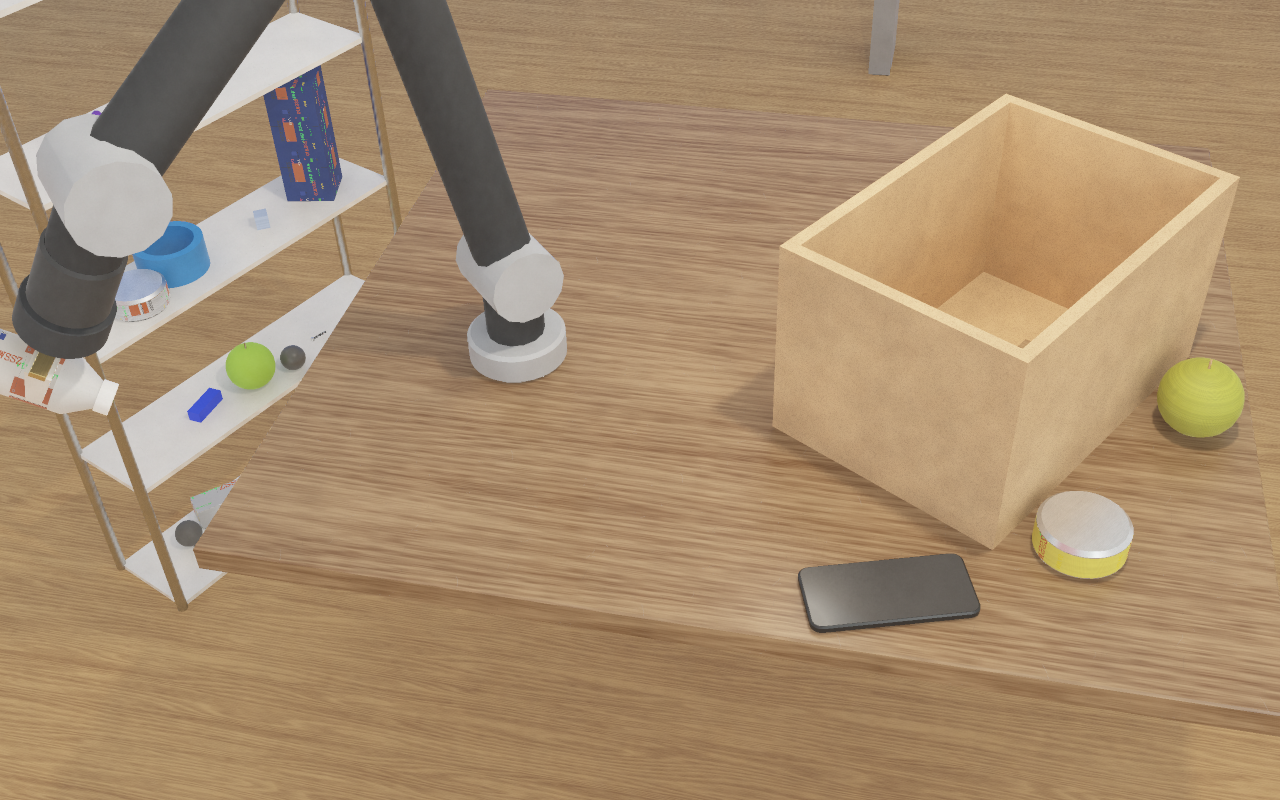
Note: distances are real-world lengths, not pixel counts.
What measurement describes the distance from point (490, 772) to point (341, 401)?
0.69m

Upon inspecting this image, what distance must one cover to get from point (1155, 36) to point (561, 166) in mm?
2309

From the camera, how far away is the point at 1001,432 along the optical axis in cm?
119.8

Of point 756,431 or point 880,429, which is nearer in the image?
point 880,429

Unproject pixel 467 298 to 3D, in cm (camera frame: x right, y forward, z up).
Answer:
(-19.9, 160.6, 11.7)

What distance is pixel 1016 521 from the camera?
51.02 inches

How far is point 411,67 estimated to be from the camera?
1.24 metres

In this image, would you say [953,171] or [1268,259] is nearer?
[953,171]

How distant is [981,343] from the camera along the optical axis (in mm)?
1163

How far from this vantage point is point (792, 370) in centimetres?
135.4

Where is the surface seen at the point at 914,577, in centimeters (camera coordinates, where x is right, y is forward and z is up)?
(24.5, 124.7, -15.9)

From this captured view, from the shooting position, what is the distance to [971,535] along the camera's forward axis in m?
1.29

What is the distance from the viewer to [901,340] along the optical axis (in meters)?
1.23

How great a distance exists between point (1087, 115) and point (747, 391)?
2.12 meters

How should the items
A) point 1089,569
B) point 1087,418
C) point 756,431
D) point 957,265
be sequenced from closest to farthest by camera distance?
point 1089,569 → point 1087,418 → point 756,431 → point 957,265

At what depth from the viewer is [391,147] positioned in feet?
10.62

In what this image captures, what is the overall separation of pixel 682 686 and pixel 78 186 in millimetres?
1243

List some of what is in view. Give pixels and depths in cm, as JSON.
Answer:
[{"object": "can", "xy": [1082, 534], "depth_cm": 124.4}, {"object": "bottle", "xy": [64, 385], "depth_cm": 121.8}]
